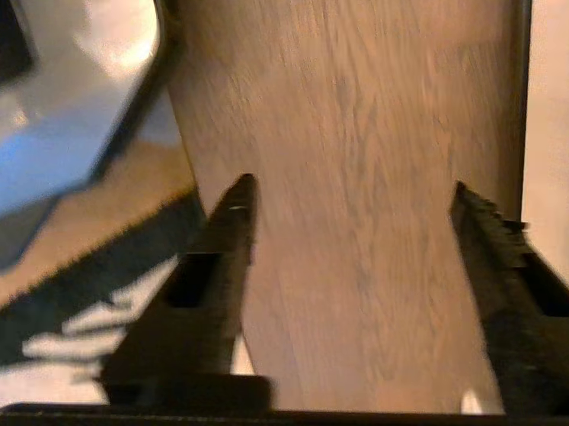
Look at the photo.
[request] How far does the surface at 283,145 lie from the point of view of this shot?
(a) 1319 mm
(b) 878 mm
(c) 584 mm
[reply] (c) 584 mm
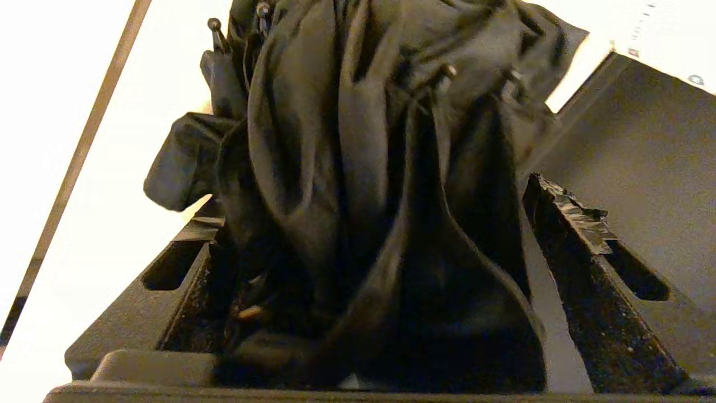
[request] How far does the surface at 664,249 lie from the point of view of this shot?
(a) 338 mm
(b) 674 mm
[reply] (a) 338 mm
